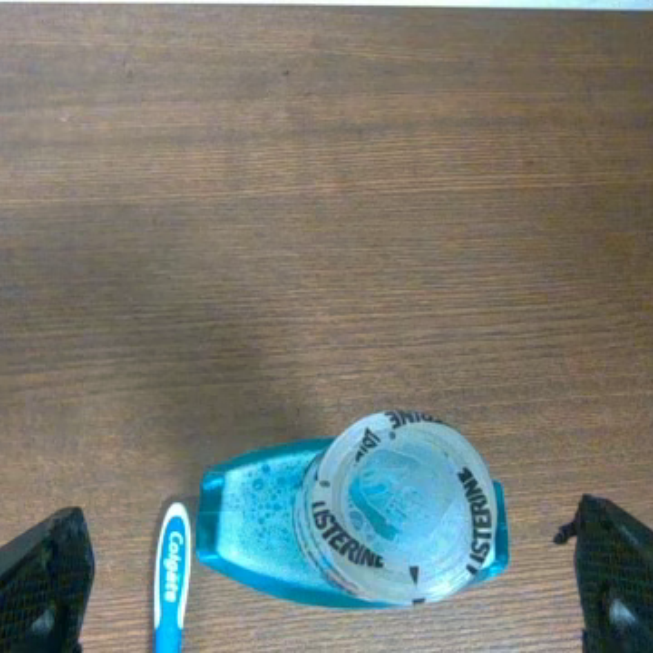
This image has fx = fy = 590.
Find how much the blue toothbrush @ (173, 554) is above or below the end effector axis, per the wrist camera. Answer in a sentence.
The vertical component of the blue toothbrush @ (173, 554)'s offset from the gripper axis, in the wrist image, is 11 cm down.

In gripper-forward terms, how far away is the blue toothbrush @ (173, 554) from the tips? Answer in a sentence.
The gripper's remaining advance to be level with the blue toothbrush @ (173, 554) is 11 cm.

Figure out whether the blue toothbrush @ (173, 554) lies left or right of the hand. Tell me briefly.
Measured against the claw, the blue toothbrush @ (173, 554) lies left.

